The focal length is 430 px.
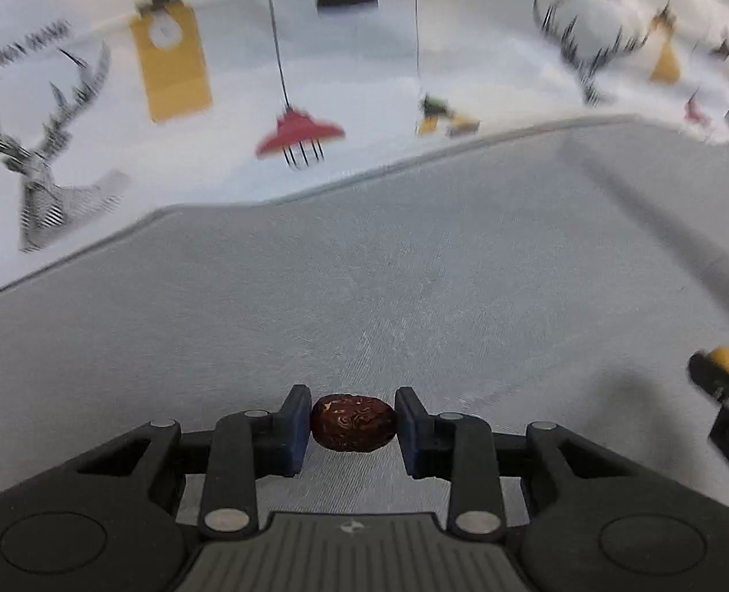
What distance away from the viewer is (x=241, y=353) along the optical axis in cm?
24.3

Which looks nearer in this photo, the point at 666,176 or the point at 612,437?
the point at 612,437

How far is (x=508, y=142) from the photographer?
0.36 meters

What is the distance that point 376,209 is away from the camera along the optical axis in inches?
12.29

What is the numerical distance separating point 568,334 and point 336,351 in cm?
15.2

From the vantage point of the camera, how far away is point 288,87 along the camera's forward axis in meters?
0.36

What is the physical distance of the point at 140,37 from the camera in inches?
11.31

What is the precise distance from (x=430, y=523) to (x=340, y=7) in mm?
391

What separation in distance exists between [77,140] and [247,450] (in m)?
0.38

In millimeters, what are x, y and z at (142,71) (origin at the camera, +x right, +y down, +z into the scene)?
(-199, -203, 308)

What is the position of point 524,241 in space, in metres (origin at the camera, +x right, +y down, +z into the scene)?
(0.119, -0.041, 0.301)

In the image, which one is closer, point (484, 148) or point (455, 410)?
point (455, 410)

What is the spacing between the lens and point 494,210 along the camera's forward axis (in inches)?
12.44

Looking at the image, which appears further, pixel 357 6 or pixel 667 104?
pixel 667 104

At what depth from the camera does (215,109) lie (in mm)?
346

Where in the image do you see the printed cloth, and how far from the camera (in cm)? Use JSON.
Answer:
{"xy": [231, 100], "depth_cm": 34.8}

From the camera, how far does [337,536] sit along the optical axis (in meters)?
0.06

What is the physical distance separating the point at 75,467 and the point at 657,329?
33.6cm
